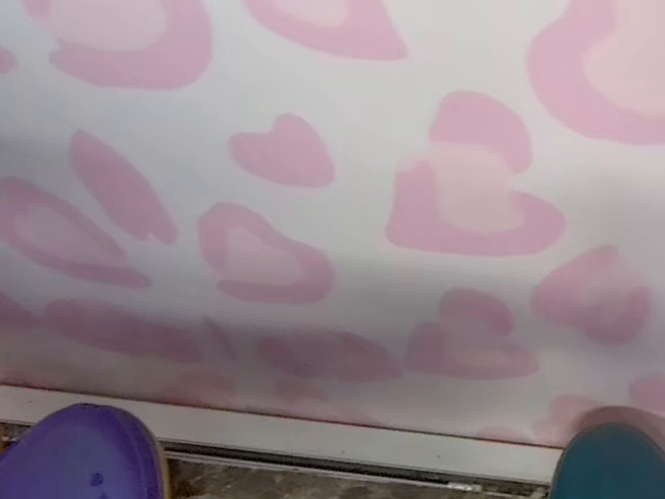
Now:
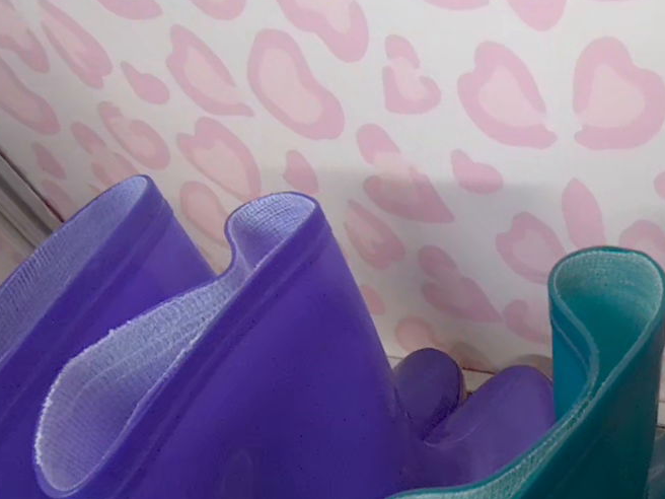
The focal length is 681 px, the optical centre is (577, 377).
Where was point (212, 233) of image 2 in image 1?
out of view
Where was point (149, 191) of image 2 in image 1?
out of view
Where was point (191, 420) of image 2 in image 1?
out of view
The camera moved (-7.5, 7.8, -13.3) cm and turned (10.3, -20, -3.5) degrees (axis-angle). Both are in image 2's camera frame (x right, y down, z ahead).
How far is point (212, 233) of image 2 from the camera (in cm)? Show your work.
In image 1: out of view, so can't triangulate
Depth ≈ 61.9 cm
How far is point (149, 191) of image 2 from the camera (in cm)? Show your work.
In image 1: out of view, so can't triangulate
Depth ≈ 34.7 cm
